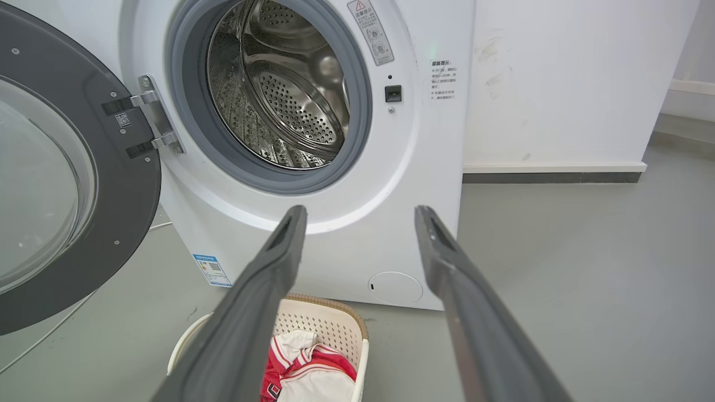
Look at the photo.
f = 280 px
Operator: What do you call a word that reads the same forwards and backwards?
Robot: It's called a palindrome.
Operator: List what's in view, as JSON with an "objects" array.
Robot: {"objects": ["white front-loading washing machine", "open round door", "metal drum", "cream basket", "red and white fabric", "two gripper fingers", "grey floor", "white wall"]}
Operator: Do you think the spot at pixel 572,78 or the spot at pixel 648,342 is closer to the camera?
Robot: spot at pixel 648,342
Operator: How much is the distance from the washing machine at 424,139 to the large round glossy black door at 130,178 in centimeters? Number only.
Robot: 48.1
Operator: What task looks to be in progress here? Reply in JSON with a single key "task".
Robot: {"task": "laundry, likely moving clothes between the basket and the open washing machine"}
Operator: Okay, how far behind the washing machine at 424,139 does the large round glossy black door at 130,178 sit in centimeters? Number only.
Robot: 6.8
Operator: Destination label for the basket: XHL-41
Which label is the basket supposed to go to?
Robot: The basket should go to XHL-41.
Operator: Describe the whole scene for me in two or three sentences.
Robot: A white front-loading machine stands on a grey floor with its round door swung open to the left, showing a shiny metal drum. Below it is a cream basket holding red and white fabric, and two dark gripper fingers reach in from the bottom of the frame. A plain white wall with some scuff marks is on the right.
